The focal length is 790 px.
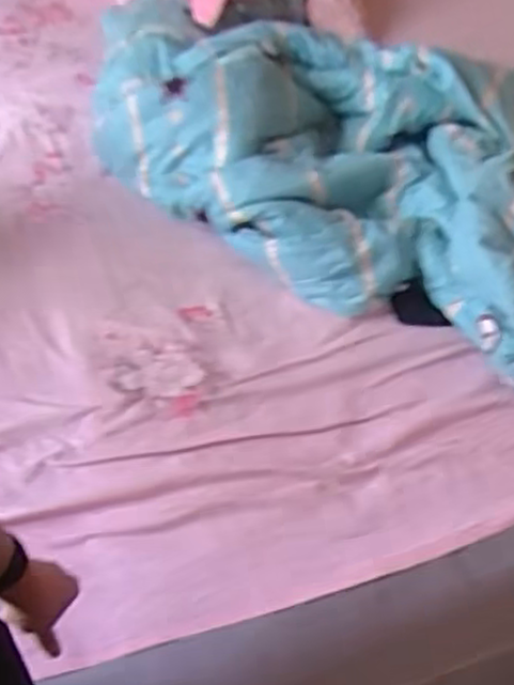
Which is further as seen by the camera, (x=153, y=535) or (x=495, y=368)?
(x=495, y=368)

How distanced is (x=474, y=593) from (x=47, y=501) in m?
0.573

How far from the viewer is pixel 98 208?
1.338 m

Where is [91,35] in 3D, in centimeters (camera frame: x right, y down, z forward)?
(-30.5, -56.2, 150.1)

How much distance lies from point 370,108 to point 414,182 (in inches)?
6.69

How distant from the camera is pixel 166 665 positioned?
0.916m

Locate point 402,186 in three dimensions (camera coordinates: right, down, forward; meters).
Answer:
(0.235, -0.251, 1.295)

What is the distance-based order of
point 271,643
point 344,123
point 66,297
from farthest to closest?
point 344,123, point 66,297, point 271,643

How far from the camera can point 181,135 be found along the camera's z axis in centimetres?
125.0

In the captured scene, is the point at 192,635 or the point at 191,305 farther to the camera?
the point at 191,305

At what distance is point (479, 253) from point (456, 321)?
0.121 metres

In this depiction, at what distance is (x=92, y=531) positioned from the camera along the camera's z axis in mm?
1018

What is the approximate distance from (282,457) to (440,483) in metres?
0.221

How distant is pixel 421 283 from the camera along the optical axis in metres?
1.259

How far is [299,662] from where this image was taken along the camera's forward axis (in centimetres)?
92.7

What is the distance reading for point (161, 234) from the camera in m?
1.294

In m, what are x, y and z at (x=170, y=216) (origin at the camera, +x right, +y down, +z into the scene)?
(-0.140, -0.202, 1.291)

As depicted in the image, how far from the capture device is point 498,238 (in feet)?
3.814

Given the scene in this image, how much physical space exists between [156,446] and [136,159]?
487mm

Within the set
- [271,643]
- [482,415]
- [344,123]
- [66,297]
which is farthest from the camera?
[344,123]

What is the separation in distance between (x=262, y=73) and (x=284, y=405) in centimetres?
56.1

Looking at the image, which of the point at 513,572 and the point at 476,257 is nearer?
the point at 513,572

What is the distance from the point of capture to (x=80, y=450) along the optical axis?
1099 mm
